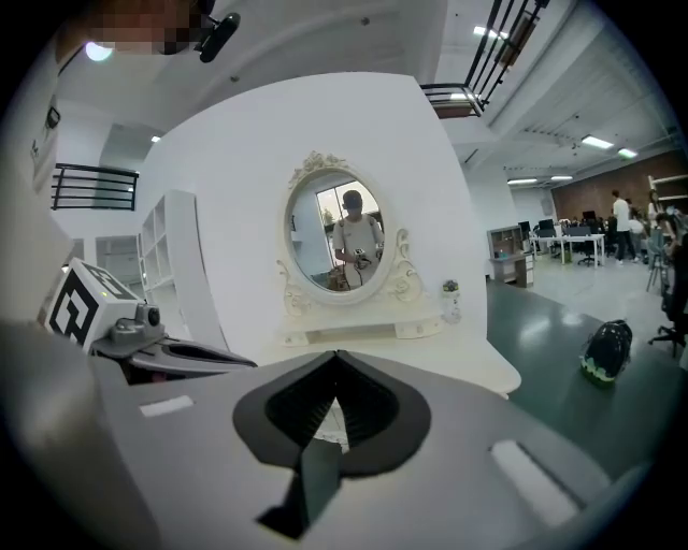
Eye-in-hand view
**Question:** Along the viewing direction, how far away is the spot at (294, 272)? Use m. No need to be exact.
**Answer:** About 0.78 m.

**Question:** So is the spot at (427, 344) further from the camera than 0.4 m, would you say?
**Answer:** Yes.

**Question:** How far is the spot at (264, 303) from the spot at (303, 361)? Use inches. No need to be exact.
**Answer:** About 35 in.

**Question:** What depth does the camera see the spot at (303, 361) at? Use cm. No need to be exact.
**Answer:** About 9 cm.

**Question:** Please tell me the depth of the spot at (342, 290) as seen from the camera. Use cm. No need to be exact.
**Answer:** About 77 cm.

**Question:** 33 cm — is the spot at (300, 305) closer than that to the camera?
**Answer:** No.

